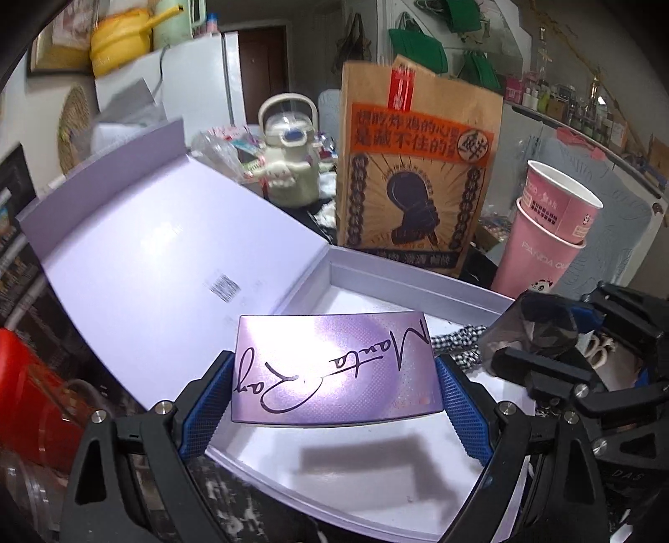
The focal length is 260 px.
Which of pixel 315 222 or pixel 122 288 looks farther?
pixel 315 222

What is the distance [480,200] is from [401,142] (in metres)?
0.105

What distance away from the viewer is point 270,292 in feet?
0.682

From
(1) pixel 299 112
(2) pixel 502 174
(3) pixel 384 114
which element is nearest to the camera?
(3) pixel 384 114

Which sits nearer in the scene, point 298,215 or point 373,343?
point 373,343

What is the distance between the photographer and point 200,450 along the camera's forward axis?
0.065 meters

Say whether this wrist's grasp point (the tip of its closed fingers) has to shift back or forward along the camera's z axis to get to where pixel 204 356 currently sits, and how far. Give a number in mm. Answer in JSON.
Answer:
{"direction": "forward", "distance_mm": 29}

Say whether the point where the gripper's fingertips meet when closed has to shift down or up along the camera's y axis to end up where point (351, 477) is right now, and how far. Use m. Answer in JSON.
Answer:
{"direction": "down", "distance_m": 0.115}

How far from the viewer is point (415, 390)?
97 millimetres

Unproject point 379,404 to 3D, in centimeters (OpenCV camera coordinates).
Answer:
(1.8, 4.9, 9.4)

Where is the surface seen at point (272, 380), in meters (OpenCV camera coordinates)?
(-0.025, 0.040, 0.098)

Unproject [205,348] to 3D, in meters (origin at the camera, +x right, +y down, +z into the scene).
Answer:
(-0.092, 0.047, 0.163)

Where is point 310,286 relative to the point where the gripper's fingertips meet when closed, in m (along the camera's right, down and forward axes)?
(-0.022, -0.031, 0.117)

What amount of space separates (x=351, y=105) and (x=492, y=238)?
1431mm

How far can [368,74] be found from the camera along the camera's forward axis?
0.151m

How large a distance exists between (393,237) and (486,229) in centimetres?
138.0

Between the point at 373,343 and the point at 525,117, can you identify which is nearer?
the point at 373,343

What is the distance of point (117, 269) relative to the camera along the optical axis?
159 mm

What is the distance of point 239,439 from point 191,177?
0.271m

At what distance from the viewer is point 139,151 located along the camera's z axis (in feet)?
0.628

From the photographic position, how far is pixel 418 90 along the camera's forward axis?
15.9cm

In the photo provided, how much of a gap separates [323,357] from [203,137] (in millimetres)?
370

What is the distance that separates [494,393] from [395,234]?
19.1 centimetres

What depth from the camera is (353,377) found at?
0.328 ft

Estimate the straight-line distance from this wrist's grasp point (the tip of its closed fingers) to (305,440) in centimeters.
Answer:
10.7

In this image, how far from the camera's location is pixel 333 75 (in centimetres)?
194.1

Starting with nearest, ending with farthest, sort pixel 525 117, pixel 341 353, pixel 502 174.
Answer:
pixel 341 353 → pixel 525 117 → pixel 502 174
